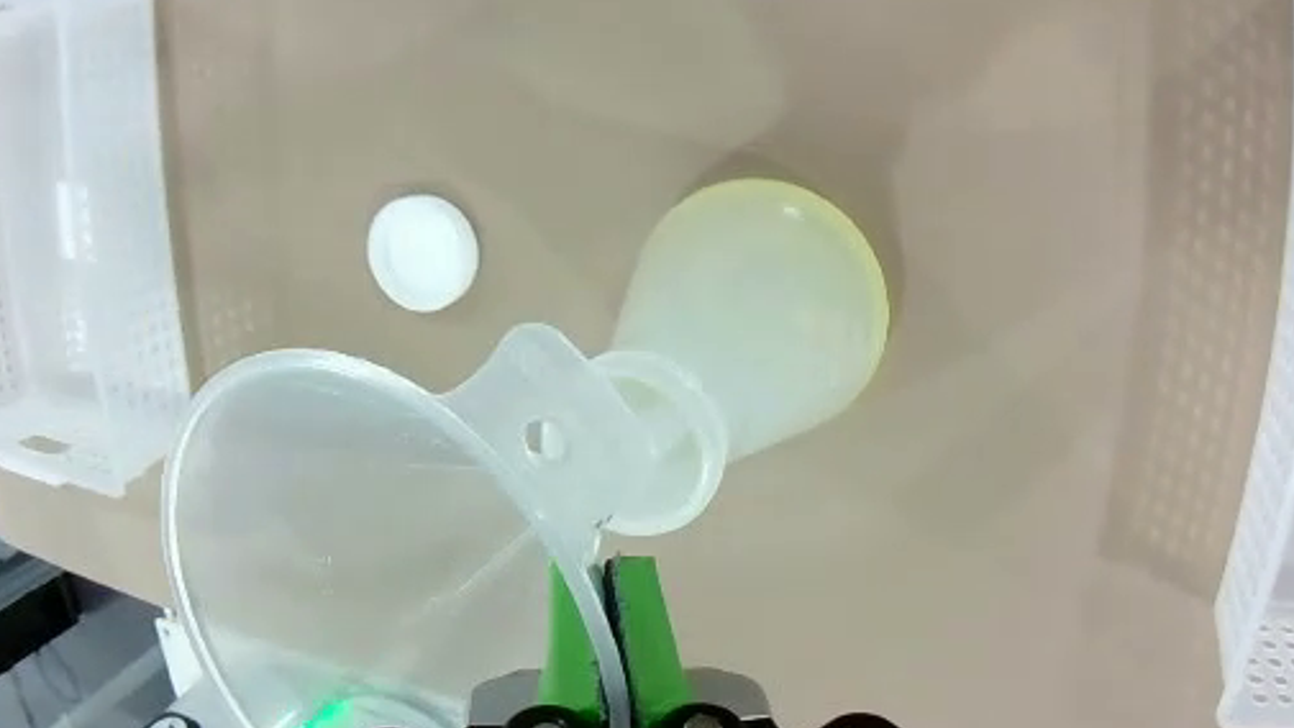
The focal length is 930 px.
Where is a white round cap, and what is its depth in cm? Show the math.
Pixel: (421, 242)
Edges: (422, 196), (422, 311)
Size in pixels = 311 − 196 = 115 px
Actual size ≈ 5.6 cm
Depth = focal length × actual size ÷ size in pixels = 930 × 5.6 ÷ 115 = 45.3 cm
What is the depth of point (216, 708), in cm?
73.5
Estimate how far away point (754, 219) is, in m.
0.360
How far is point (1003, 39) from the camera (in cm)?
31.3
